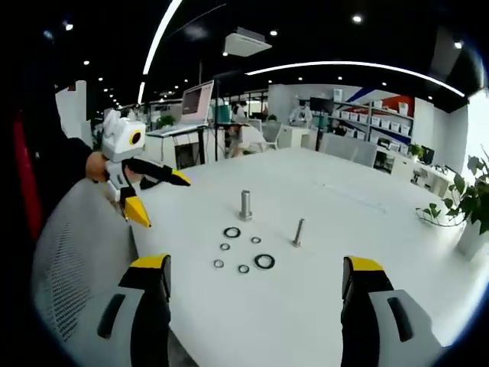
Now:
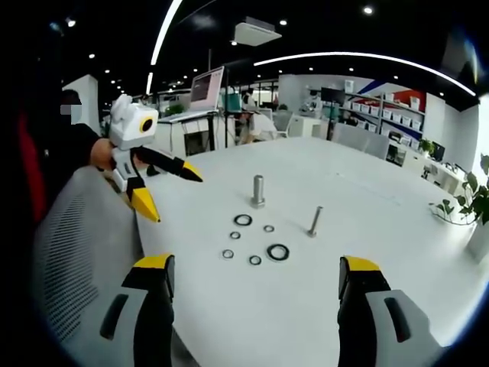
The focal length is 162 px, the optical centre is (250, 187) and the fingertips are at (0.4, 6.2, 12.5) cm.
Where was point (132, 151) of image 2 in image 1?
[124, 163]
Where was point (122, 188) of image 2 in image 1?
[115, 198]
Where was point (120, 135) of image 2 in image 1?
[111, 148]
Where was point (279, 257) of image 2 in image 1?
[266, 266]
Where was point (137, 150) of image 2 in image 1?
[129, 161]
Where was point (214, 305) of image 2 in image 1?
[206, 311]
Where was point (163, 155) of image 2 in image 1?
[153, 164]
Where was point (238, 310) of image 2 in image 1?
[228, 316]
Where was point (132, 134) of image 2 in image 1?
[123, 147]
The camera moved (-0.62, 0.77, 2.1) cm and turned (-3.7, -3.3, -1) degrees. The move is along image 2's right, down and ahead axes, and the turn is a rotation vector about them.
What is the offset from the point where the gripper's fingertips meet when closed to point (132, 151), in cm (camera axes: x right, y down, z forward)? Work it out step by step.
Match in image 1: (124, 163)
Lens distortion: too large to triangulate
Depth ≈ 20.7 cm
Right of the camera ≈ -19.0 cm
Down from the camera ≈ -5.7 cm
Offset = (right, down, depth) - fingertips = (-19.0, -5.7, 20.7) - (0.4, 6.2, 12.5) = (-19.4, -11.9, 8.2) cm
Between the fingers? no
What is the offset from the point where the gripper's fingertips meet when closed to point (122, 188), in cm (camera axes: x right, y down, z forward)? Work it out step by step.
Match in image 1: (115, 198)
Lens distortion: too large to triangulate
Depth ≈ 16.5 cm
Right of the camera ≈ -16.8 cm
Down from the camera ≈ 0.2 cm
Offset = (right, down, depth) - fingertips = (-16.8, 0.2, 16.5) - (0.4, 6.2, 12.5) = (-17.2, -6.0, 4.0) cm
Between the fingers? no
